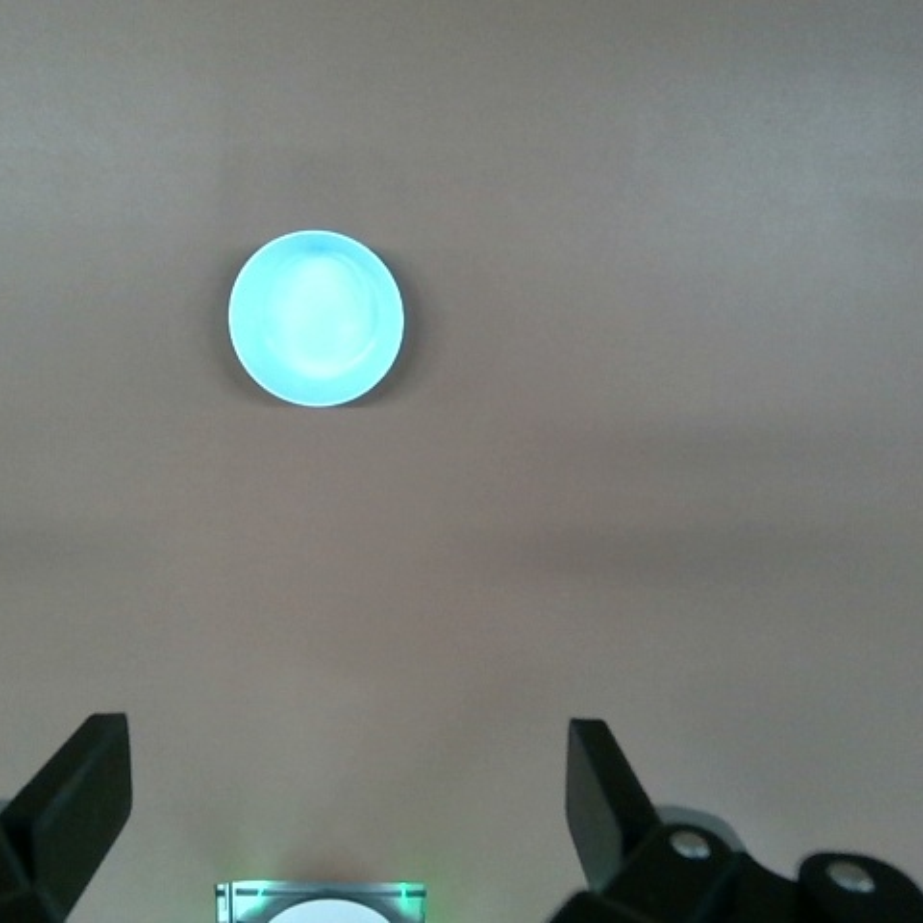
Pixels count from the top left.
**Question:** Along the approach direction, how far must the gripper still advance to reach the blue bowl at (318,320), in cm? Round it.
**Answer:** 41

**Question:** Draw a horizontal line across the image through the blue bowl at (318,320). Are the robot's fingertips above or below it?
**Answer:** Below

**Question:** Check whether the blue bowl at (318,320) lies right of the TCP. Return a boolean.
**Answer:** False

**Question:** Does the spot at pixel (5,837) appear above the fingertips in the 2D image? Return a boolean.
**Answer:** False

